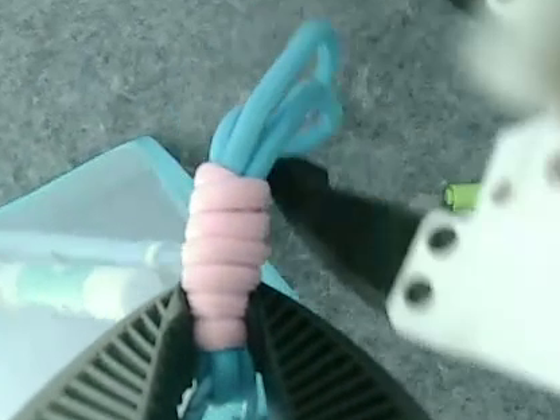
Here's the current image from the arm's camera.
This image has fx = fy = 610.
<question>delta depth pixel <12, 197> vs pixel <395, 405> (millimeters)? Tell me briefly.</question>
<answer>by 221 mm</answer>
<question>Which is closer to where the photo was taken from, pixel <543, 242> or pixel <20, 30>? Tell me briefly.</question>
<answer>Pixel <543, 242> is nearer.</answer>
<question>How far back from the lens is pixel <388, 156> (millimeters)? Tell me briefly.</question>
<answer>Somewhere near 305 mm.</answer>
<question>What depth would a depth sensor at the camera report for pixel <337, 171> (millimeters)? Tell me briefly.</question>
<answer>About 305 mm from the camera.</answer>
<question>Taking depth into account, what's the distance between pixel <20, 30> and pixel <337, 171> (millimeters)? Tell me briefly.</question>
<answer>~195 mm</answer>
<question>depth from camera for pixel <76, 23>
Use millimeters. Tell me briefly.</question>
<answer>It's roughly 339 mm from the lens.</answer>
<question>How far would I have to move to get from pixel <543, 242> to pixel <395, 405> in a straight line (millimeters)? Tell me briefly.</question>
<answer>About 38 mm.</answer>
